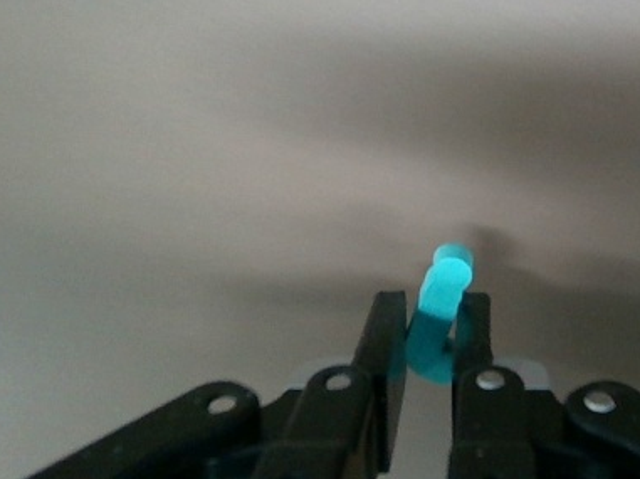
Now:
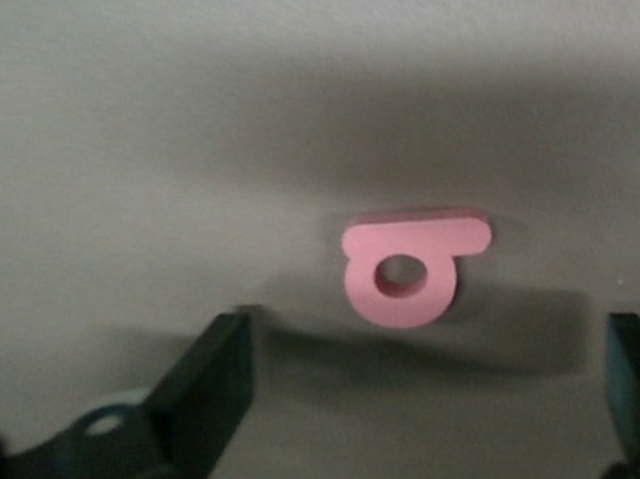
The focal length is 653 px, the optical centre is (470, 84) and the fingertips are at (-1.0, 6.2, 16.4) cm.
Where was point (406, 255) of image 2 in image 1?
out of view
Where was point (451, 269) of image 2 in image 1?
out of view
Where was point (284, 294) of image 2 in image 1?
[631, 242]
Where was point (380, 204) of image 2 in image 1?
out of view
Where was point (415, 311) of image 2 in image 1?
out of view
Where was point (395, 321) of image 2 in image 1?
out of view
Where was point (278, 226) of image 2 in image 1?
[624, 182]
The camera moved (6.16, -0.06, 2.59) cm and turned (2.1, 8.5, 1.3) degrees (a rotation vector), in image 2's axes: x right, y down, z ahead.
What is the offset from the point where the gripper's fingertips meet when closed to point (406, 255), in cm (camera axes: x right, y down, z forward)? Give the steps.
In image 1: out of view, so can't triangulate
Estimated depth ≈ 14.9 cm
Right of the camera = (x − centre x) × depth / focal length = (406 − 470) × 14.9 / 653 = -1.5 cm
Down from the camera = (y − centre y) × depth / focal length = (255 − 84) × 14.9 / 653 = 3.9 cm
From the fingertips = (right, down, depth) − fingertips = (-1.5, 3.9, 14.9) − (-1.0, 6.2, 16.4) = (-0.5, -2.3, -1.5) cm
Would the fingertips close on that exact spot? no
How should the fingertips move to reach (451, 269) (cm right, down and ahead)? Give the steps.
In image 1: out of view, so can't triangulate
Estimated depth ≈ 14.4 cm
Right of the camera = (x − centre x) × depth / focal length = (451 − 470) × 14.4 / 653 = -0.4 cm
Down from the camera = (y − centre y) × depth / focal length = (269 − 84) × 14.4 / 653 = 4.1 cm
From the fingertips = (right, down, depth) − fingertips = (-0.4, 4.1, 14.4) − (-1.0, 6.2, 16.4) = (0.6, -2.1, -2.0) cm
Would the fingertips close on that exact spot? no
